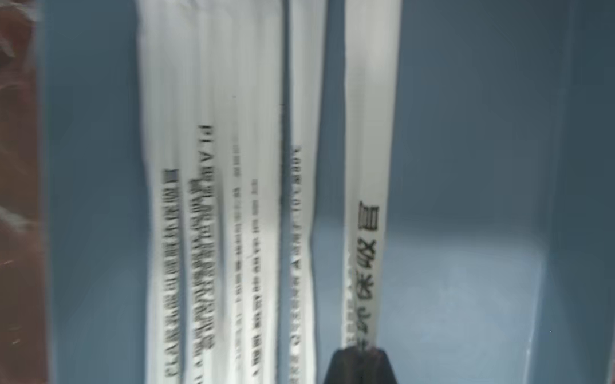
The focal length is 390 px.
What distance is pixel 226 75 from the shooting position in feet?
0.530

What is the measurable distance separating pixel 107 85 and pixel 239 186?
7.3cm

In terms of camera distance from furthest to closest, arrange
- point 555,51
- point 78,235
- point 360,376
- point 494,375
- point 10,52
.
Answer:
1. point 10,52
2. point 78,235
3. point 494,375
4. point 555,51
5. point 360,376

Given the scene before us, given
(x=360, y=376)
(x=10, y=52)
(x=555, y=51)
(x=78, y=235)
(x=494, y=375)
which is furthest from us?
(x=10, y=52)

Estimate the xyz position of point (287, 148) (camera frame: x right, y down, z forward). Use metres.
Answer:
(-0.008, -0.018, 0.161)

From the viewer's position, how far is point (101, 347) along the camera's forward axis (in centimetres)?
19.4

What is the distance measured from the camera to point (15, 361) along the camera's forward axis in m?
0.255

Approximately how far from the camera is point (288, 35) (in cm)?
15.2

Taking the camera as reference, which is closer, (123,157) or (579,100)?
(579,100)

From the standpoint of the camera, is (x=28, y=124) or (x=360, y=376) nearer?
(x=360, y=376)

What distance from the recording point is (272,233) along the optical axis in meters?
0.167

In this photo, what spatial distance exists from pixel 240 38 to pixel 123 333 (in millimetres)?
140

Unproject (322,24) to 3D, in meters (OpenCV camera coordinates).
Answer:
(0.006, -0.061, 0.145)

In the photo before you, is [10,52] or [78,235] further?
[10,52]

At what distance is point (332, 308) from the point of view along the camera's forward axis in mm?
167

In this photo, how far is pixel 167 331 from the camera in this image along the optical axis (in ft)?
0.648

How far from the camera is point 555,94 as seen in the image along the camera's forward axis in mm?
122

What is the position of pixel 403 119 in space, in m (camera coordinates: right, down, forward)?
(0.037, -0.026, 0.143)

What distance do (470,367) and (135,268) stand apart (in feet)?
0.512

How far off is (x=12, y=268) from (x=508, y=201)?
0.263 meters

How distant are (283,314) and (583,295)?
119 mm

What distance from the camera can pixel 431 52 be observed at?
134 mm

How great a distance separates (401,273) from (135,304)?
0.426 ft
